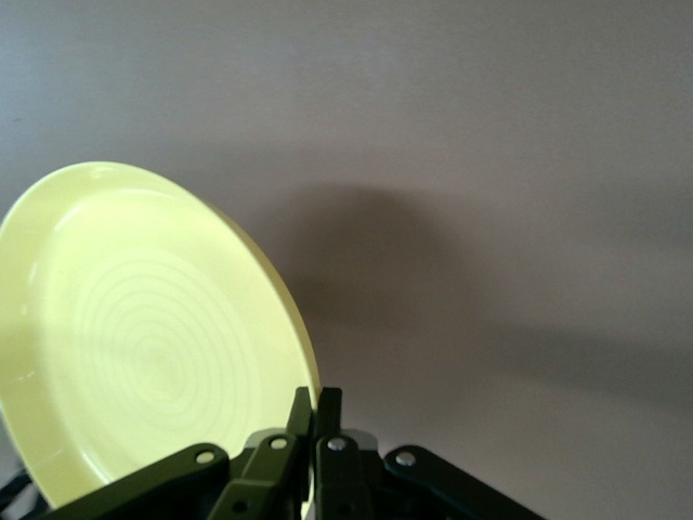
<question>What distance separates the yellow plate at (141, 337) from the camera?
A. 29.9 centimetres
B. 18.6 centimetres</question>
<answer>B</answer>
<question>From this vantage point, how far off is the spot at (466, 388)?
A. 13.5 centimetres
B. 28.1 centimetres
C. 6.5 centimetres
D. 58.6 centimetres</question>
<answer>B</answer>
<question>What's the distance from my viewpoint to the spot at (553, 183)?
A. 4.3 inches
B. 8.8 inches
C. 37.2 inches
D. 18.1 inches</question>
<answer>B</answer>
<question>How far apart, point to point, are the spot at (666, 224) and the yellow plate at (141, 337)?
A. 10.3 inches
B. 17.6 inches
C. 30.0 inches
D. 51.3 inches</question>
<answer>A</answer>
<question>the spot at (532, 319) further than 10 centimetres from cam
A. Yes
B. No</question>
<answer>A</answer>
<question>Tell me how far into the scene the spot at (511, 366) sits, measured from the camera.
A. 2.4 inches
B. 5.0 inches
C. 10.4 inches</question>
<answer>C</answer>
